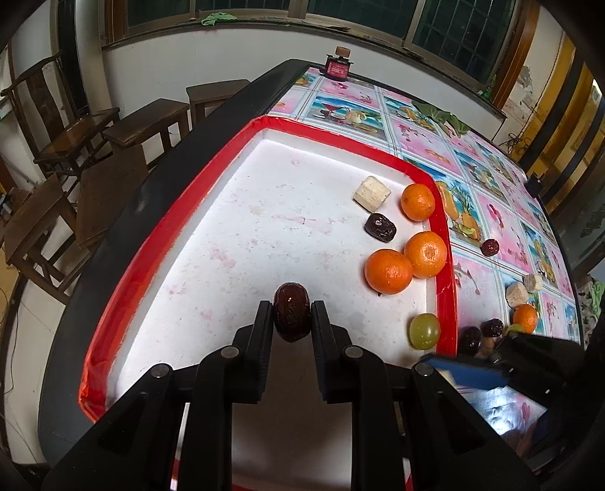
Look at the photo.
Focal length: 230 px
Question: Depth estimate for the spot at pixel (308, 155), please. Tell me briefly.
Answer: Around 9.3 inches.

Question: Depth estimate for the spot at pixel (417, 176), please. Tell me briefly.
Answer: Around 8.7 inches.

Question: Depth estimate for the spot at pixel (359, 369), please. Tell me briefly.
Answer: Around 2.7 inches.

Question: Depth estimate for the spot at pixel (261, 391), please. Tell me briefly.
Answer: Around 2.7 inches.

Question: Depth estimate for the spot at pixel (154, 203), please. Tell me briefly.
Answer: Around 6.9 inches.

